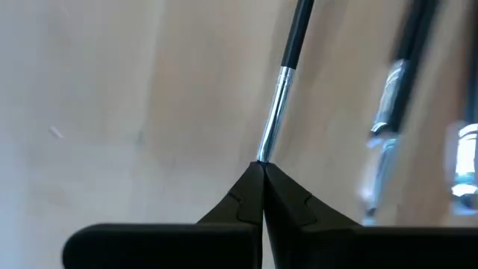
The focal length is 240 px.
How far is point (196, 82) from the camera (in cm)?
10.4
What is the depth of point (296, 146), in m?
0.117
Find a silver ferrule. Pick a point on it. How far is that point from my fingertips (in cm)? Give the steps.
Where the fingertips would meet: pixel (262, 178), depth ≈ 11.0 cm
Silver ferrule: pixel (397, 70), depth ≈ 11.4 cm
Ahead = object depth - fingertip depth = 11.4 - 11.0 = 0.4 cm
Right of the fingertips ≈ 6.5 cm
Down from the fingertips ≈ -5.0 cm
Distance = √(ahead² + right² + down²) = √(0.4² + 6.5² + (-5.0)²) = 8.2 cm
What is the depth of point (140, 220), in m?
0.115
